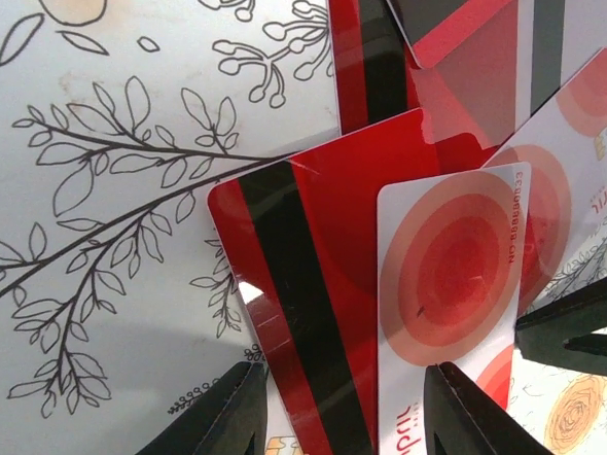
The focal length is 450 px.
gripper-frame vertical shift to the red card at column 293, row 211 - up: 0.035 m
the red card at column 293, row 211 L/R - left
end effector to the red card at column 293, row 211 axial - 0.012 m
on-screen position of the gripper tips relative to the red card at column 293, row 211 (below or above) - below
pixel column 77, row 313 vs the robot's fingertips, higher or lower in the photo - higher
